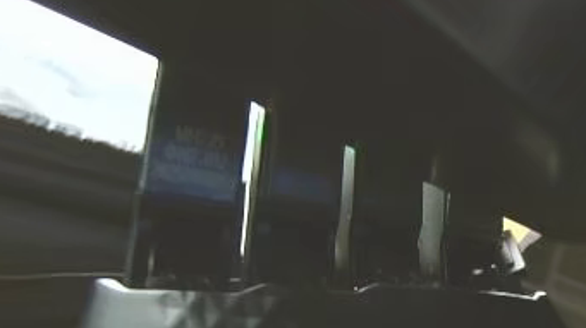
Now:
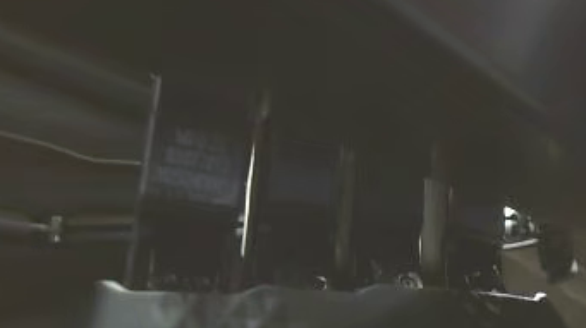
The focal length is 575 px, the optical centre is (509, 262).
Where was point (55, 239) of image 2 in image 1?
out of view
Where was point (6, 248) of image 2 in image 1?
out of view
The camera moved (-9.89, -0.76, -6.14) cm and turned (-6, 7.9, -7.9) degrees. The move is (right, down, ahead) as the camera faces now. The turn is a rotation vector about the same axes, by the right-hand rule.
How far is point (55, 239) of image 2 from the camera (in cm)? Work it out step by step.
Match in image 1: out of view, so can't triangulate
Depth ≈ 49.3 cm
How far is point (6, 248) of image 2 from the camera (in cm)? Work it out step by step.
Match in image 1: out of view, so can't triangulate
Depth ≈ 46.7 cm
